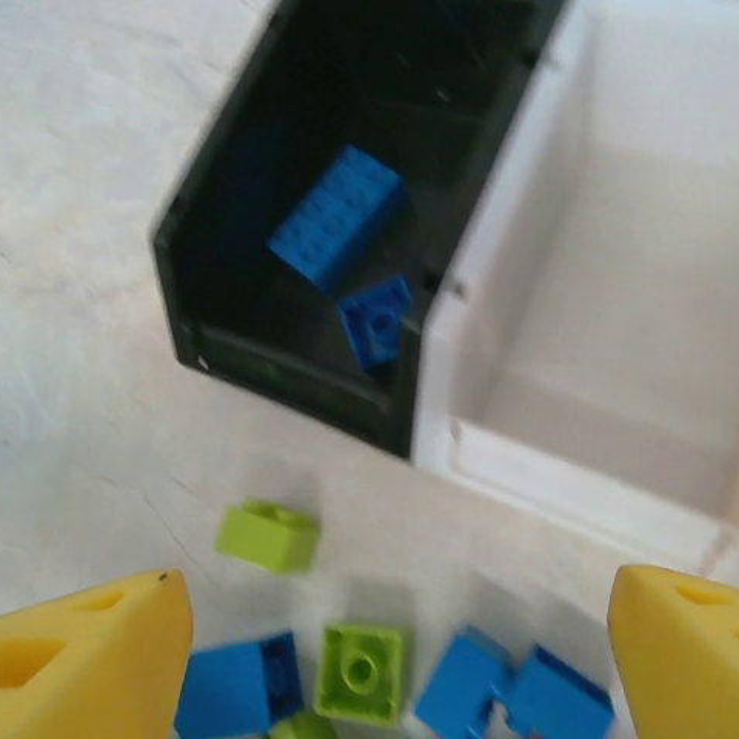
Measuring x from the photo's centre, increasing to the right, is the white bin at [661, 311]'s horizontal error positive or negative?
A) negative
B) positive
B)
Swinging the camera to the right, is the white bin at [661, 311] lost from view earlier or later than the middle of the current shot?
A) later
B) earlier
A)
